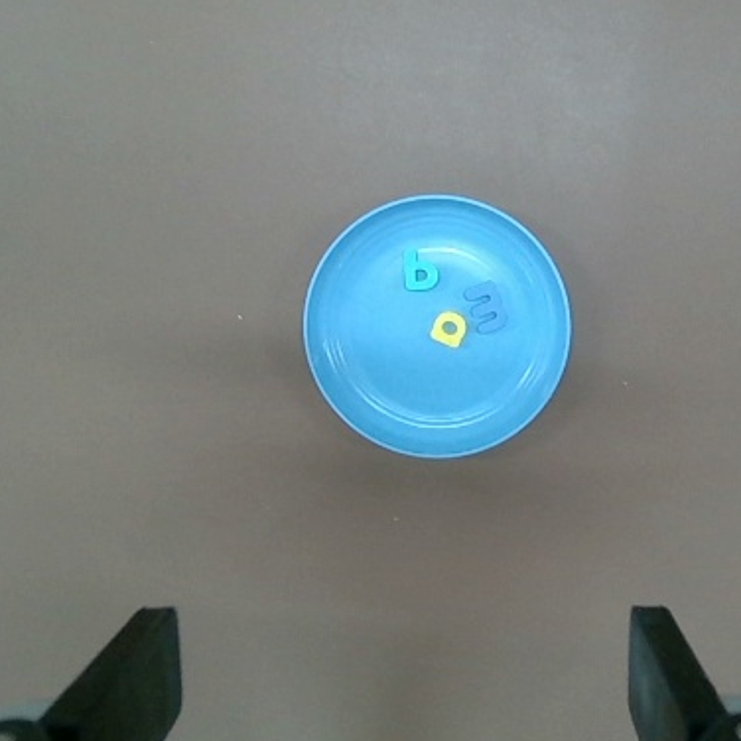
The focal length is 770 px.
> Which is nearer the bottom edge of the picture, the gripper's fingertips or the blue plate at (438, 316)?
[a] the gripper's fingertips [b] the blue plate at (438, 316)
a
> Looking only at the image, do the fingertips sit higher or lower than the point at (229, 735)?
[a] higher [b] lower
a
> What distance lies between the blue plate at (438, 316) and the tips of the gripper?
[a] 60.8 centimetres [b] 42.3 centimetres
b
